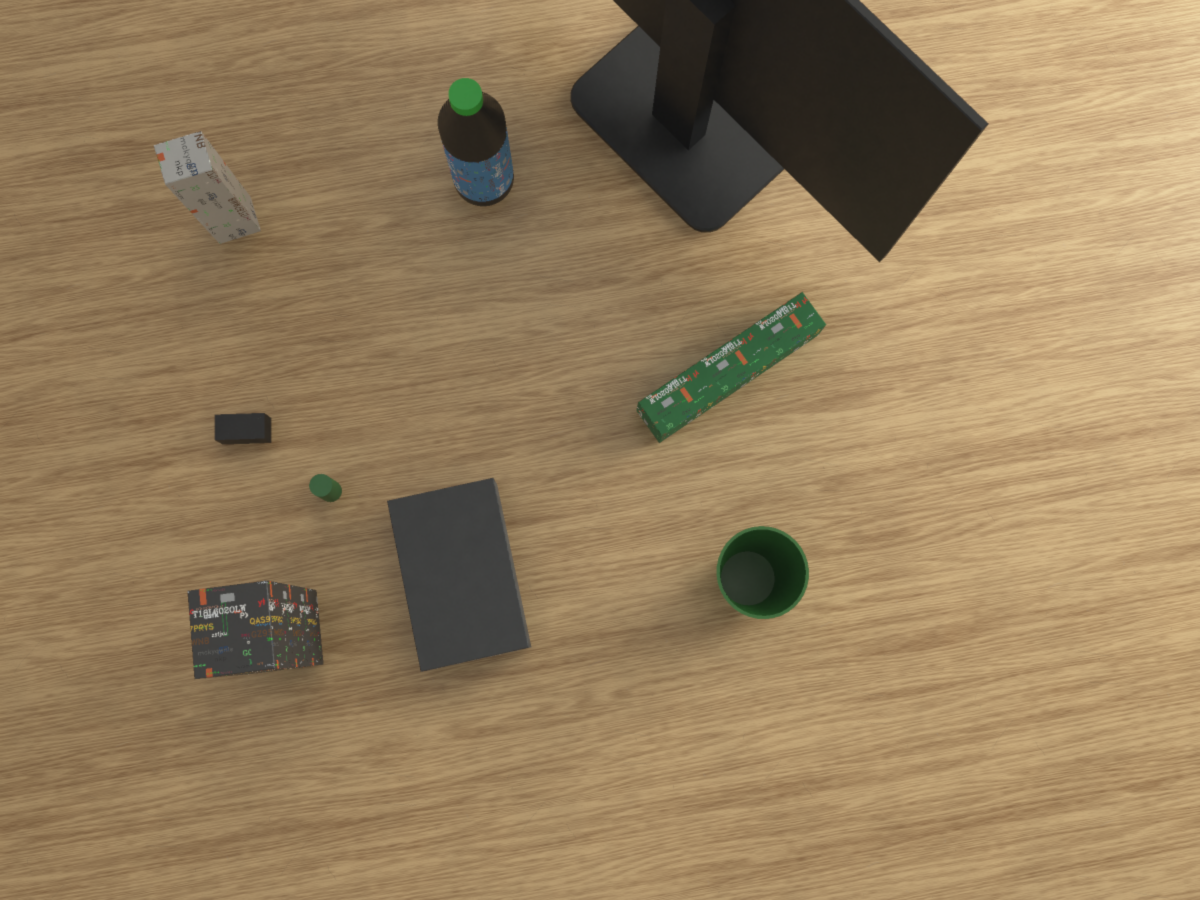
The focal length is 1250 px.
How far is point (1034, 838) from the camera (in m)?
1.217
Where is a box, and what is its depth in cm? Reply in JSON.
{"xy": [207, 187], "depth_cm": 116.3}
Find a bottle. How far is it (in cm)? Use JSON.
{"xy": [476, 144], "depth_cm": 115.9}
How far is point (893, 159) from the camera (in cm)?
103.1
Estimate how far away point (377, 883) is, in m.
1.203
